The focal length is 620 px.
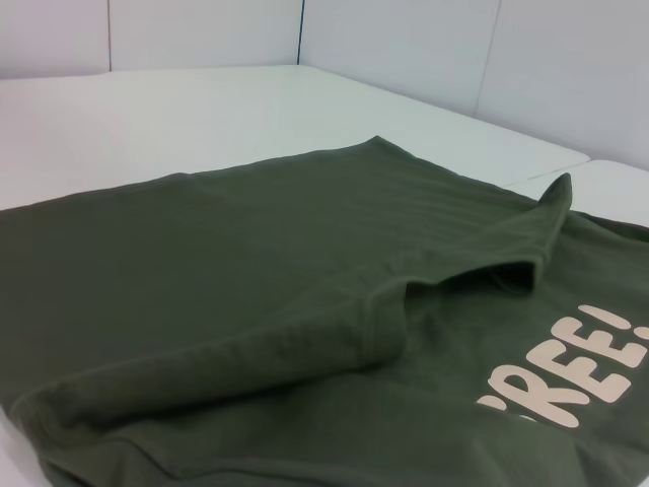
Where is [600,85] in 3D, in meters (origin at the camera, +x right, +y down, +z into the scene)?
(0.374, -0.214, 0.825)

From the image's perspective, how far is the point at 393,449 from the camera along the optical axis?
0.287 metres

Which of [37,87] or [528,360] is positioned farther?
[37,87]

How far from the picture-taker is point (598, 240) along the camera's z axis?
537mm

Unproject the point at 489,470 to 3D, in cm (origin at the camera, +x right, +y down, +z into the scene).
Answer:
(7.7, 10.0, 28.0)

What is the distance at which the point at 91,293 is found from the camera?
38.2 centimetres

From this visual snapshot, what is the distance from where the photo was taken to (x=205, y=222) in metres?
0.494

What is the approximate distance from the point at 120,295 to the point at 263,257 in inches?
4.29

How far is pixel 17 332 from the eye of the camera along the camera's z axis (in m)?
0.340

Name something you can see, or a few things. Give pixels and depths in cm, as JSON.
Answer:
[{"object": "shirt", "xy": [254, 304], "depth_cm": 39.1}, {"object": "lettering", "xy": [578, 370], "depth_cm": 36.5}]

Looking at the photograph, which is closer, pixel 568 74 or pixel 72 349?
pixel 72 349

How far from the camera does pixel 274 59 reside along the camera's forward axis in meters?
1.138

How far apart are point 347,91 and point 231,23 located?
9.10 inches

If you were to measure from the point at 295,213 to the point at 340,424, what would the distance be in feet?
0.865

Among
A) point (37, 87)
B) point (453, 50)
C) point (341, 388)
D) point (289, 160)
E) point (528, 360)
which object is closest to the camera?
point (341, 388)

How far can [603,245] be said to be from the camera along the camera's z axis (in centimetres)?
53.0

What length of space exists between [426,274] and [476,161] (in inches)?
13.99

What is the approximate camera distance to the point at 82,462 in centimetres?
25.8
